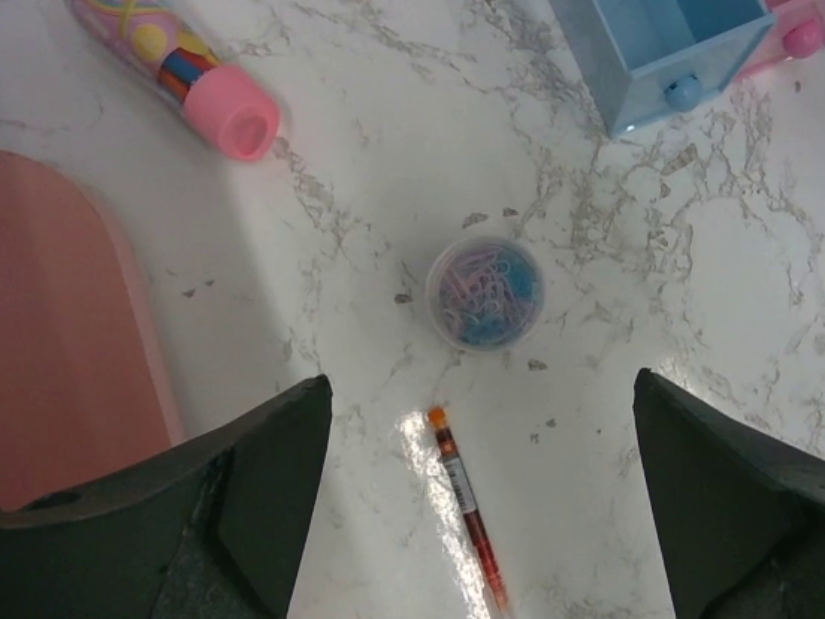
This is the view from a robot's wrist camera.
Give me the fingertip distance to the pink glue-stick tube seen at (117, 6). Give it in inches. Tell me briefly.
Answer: 12.4 inches away.
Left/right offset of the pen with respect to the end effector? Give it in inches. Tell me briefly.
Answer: Looks like 0.3 inches right.
